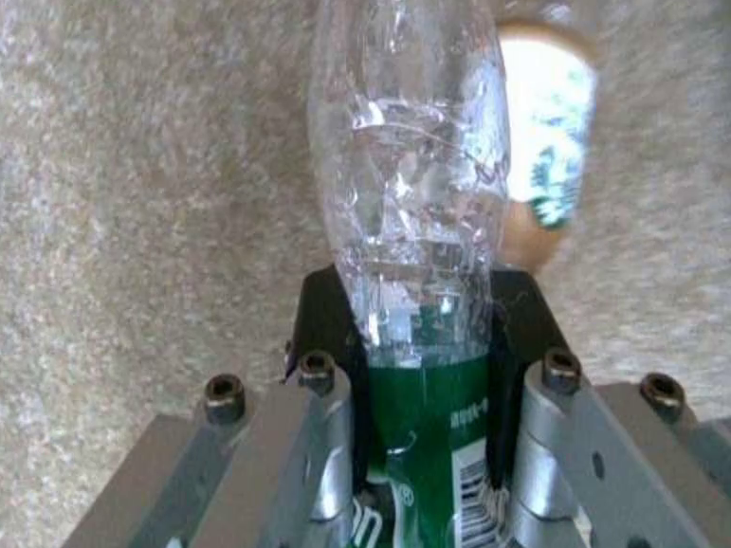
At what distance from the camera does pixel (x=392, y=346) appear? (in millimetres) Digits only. 101
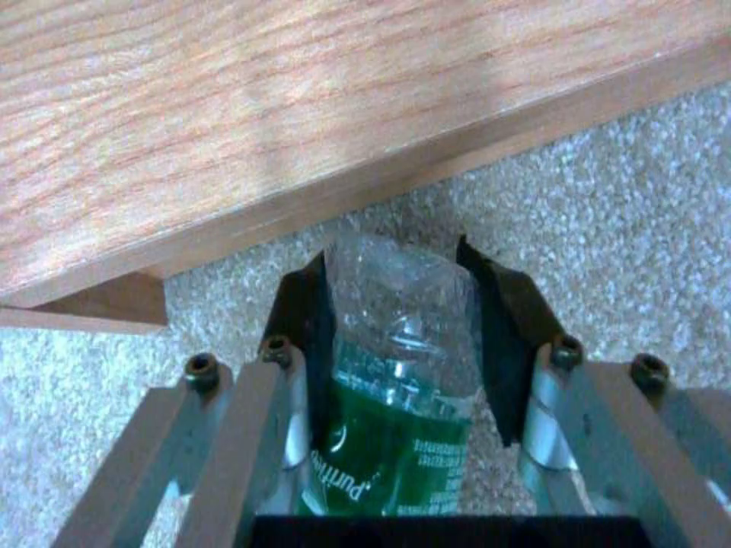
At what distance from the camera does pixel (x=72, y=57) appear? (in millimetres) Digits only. 97
